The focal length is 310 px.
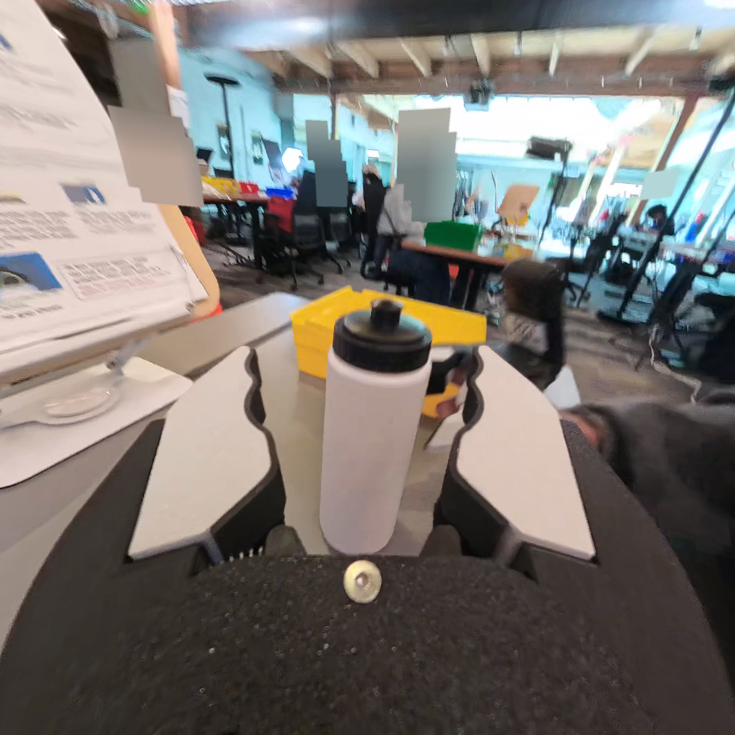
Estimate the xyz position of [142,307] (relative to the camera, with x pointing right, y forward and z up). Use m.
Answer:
(-0.256, 0.351, 0.069)

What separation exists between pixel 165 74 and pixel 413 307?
19.159 feet

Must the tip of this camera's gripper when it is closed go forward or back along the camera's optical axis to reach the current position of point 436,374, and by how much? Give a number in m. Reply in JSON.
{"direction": "forward", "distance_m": 0.154}

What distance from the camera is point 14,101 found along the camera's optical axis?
0.972 ft

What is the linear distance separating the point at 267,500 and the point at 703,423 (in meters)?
0.399

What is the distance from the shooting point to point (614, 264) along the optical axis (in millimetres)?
4318

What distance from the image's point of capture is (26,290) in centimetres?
27.5

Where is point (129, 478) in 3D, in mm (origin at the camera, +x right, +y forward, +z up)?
(-54, 70, -25)

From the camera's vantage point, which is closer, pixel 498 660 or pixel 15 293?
pixel 498 660

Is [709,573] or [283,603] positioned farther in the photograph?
[709,573]

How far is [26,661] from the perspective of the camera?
0.044 meters

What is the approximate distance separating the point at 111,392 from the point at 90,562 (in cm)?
47.0

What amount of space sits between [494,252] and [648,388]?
57.63 inches

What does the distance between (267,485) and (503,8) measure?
15.532ft

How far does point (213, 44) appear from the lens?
13.471 ft

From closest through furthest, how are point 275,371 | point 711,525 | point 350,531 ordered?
1. point 350,531
2. point 711,525
3. point 275,371

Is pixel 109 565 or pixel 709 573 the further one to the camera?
pixel 709 573

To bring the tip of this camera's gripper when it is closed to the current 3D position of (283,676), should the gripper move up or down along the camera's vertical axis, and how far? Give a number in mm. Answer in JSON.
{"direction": "down", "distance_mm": 50}

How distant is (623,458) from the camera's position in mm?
291

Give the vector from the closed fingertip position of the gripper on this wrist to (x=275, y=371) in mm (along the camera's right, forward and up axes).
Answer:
(-154, 378, -17)

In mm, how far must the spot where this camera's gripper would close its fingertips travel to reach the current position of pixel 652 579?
113

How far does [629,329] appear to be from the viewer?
3127 millimetres

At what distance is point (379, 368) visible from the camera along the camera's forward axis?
0.181 metres

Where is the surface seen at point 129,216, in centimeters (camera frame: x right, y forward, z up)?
(-28.1, 36.4, 17.8)

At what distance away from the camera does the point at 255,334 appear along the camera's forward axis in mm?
633

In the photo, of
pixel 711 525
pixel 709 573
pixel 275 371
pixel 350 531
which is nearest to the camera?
pixel 350 531

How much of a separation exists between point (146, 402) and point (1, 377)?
0.576ft
